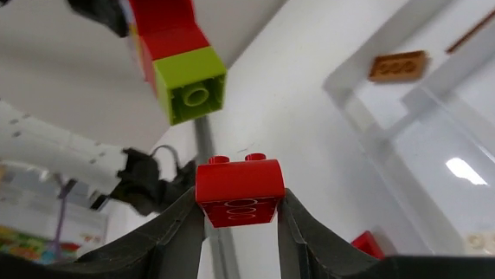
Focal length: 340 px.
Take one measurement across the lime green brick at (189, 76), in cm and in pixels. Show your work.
Actual size ≈ 3.5 cm
Endpoints: (183, 52), (200, 116)
Size in the image = √((200 − 183)² + (116 − 52)²) = 66 px
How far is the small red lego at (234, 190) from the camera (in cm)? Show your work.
Actual size ≈ 3.2 cm
Endpoints: (195, 193), (284, 187)
Size in the image = √((284 − 195)² + (193 − 187)²) = 89 px
Distance = focal length × actual size / size in the image = 340 × 3.2 / 89 = 12.2 cm
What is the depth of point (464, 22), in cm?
36.1
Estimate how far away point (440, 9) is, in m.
0.39
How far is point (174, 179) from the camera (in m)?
0.68
